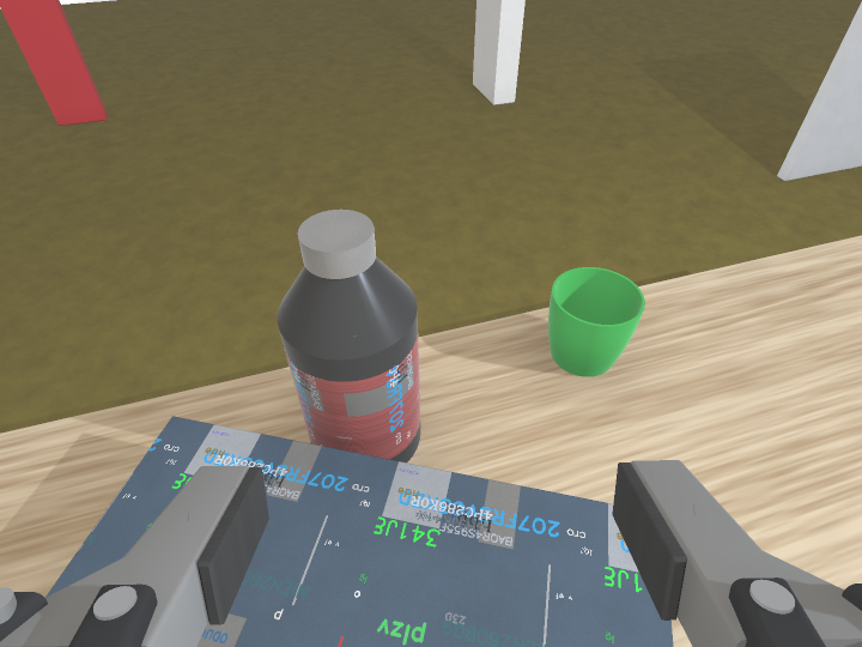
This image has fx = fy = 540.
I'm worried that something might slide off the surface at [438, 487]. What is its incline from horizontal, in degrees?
about 0 degrees
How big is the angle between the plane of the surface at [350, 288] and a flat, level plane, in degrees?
about 56 degrees
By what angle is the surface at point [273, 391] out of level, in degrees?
about 0 degrees
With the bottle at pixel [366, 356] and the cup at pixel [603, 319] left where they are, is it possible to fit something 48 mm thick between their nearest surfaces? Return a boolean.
true
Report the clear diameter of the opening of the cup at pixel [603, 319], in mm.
about 51 mm
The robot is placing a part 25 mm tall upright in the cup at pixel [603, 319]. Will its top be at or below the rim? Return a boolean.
true
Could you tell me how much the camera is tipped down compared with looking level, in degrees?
about 44 degrees
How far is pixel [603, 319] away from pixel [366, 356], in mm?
about 194 mm
